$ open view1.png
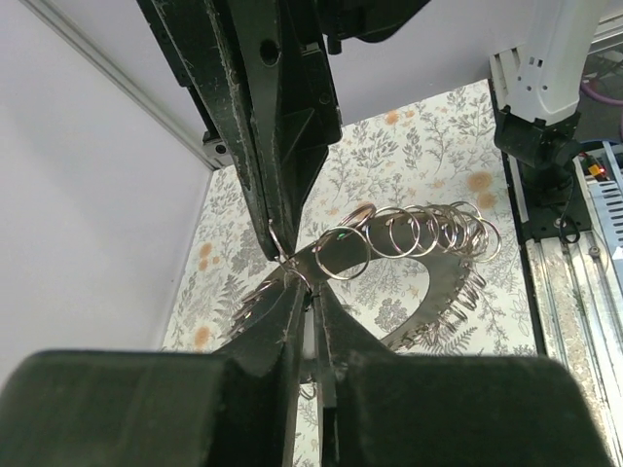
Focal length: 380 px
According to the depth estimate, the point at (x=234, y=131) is 15.2 cm from the camera.
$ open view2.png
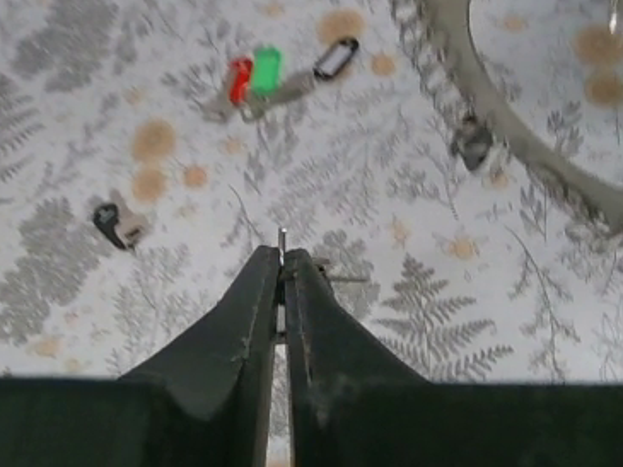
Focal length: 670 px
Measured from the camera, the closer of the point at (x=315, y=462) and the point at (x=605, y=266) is the point at (x=315, y=462).
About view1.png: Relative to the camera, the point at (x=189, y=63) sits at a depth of 15.2 cm.
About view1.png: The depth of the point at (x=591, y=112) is 57.2 cm.
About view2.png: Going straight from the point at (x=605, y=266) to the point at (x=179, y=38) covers 39.0 cm.
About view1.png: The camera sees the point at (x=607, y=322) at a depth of 44.0 cm.
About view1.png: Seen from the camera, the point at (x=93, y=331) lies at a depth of 71.9 cm.
